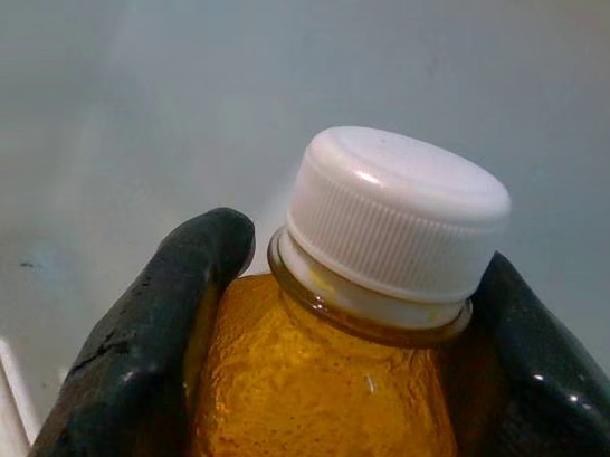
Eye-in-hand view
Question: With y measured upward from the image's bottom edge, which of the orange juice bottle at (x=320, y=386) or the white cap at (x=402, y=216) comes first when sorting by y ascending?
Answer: the orange juice bottle

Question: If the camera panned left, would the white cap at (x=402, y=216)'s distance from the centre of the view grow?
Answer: yes

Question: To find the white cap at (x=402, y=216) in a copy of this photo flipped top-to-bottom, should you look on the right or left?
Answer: right

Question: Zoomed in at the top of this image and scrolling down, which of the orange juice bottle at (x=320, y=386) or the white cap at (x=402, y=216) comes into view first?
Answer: the white cap

